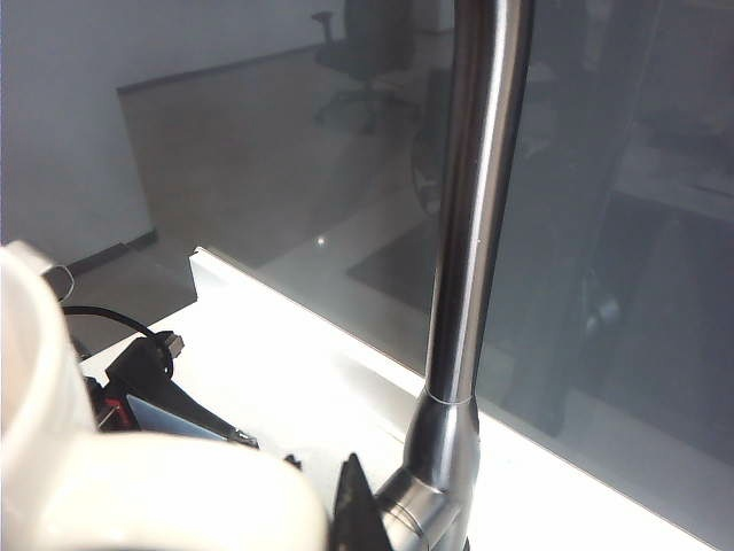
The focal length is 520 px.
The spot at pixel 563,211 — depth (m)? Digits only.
0.250
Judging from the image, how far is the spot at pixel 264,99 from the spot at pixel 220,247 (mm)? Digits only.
180
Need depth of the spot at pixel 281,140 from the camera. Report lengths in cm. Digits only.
36.3
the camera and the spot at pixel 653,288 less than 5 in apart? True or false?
False
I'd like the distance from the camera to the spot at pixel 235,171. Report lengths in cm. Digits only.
41.9
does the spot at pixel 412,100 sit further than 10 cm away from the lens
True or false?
True
